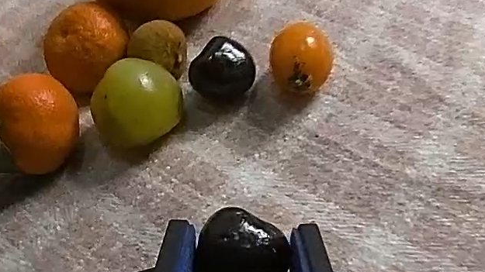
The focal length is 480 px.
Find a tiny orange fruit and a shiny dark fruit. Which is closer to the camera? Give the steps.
Tiny orange fruit: pixel (299, 56), depth: about 16.6 cm
Shiny dark fruit: pixel (240, 265), depth: about 11.1 cm
Depths: 11.1 < 16.6
Closer: shiny dark fruit
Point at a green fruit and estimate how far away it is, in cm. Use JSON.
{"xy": [136, 102], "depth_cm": 15.8}
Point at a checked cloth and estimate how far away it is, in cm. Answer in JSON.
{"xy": [426, 170], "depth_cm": 14.9}
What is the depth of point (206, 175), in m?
0.16
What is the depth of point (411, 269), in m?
0.13
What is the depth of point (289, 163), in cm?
15.9
